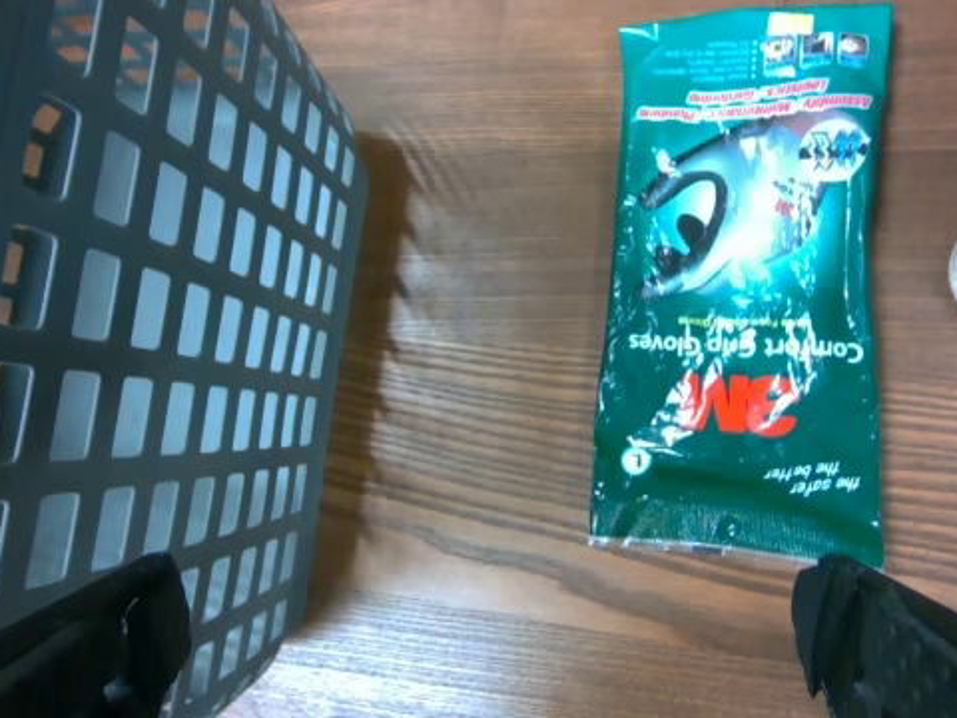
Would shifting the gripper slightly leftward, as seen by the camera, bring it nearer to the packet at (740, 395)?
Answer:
no
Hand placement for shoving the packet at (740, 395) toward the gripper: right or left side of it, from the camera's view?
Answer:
right
